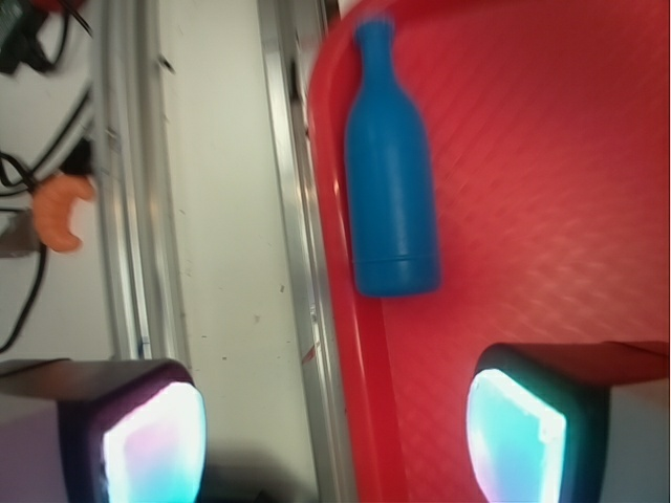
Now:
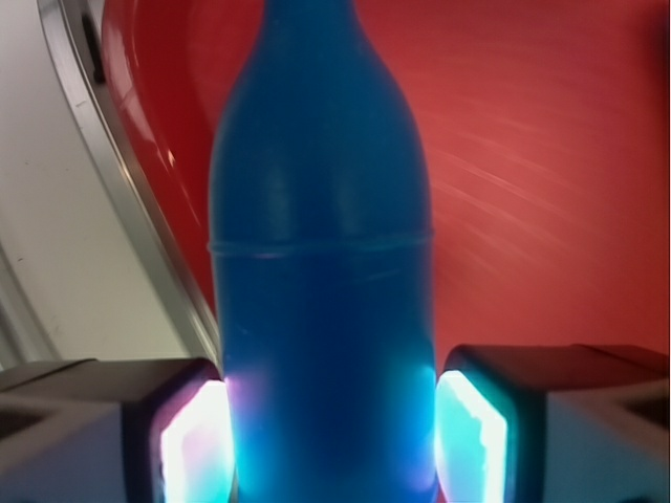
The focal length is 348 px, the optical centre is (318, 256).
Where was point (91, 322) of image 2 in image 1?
[225, 268]
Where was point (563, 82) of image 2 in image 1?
[639, 162]
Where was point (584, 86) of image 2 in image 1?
[655, 169]
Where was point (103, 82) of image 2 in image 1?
[296, 99]
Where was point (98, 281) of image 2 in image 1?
[242, 237]
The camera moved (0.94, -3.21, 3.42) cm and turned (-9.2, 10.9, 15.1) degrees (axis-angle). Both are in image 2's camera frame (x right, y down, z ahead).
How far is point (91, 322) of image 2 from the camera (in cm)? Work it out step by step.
In image 1: (225, 268)
Lens distortion: too large to triangulate
Depth ≈ 13.8 cm
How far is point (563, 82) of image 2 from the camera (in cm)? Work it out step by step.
In image 1: (639, 162)
Lens distortion: too large to triangulate
Depth ≈ 10.0 cm
